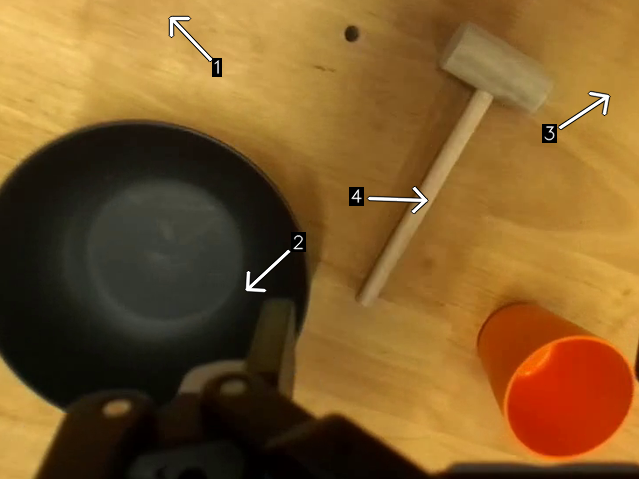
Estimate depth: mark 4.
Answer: 15.5 inches from the camera.
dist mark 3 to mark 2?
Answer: They're about 10.1 inches apart.
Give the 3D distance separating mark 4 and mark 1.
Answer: 7.2 inches or so.
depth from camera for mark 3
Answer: Maybe 15.7 inches.
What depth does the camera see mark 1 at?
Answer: I'd estimate 14.8 inches.
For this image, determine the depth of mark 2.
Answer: About 15.9 inches.
